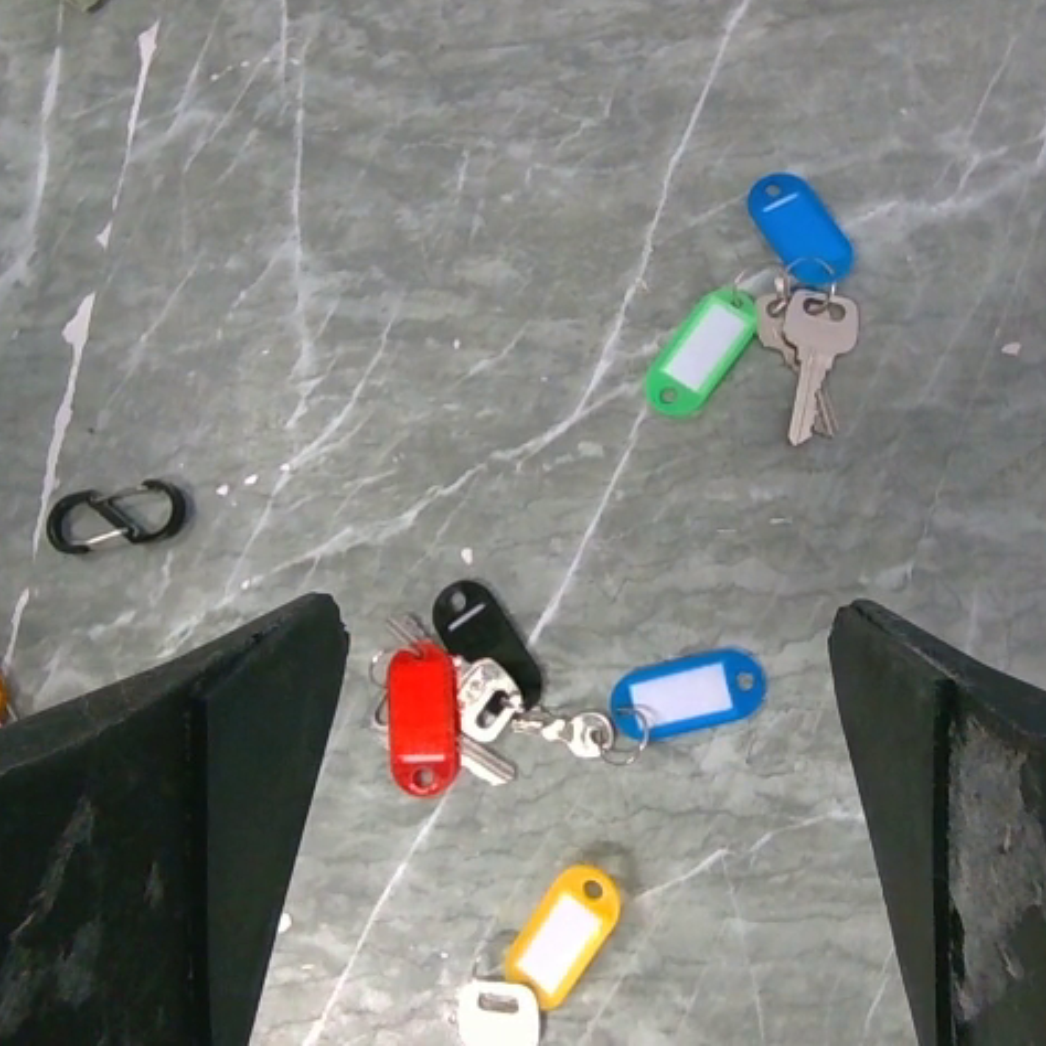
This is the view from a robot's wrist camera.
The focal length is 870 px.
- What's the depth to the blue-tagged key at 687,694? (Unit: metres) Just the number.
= 0.271
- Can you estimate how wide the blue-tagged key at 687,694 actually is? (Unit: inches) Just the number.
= 0.9
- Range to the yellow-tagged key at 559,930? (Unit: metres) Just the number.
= 0.258
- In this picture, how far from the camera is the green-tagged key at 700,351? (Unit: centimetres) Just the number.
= 29.1
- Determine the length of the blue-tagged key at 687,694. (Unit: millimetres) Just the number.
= 49
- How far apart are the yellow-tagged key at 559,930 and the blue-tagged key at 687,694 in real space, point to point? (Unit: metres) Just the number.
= 0.080
